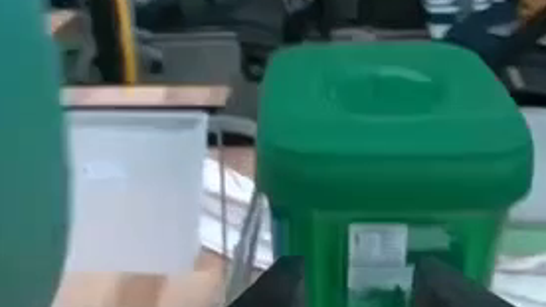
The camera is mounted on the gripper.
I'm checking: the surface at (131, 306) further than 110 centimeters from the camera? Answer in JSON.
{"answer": false}

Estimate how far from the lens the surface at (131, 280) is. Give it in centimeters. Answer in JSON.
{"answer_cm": 51.7}

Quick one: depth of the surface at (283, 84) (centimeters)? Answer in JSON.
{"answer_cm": 36.0}

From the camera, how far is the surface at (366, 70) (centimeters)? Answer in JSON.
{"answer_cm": 37.7}

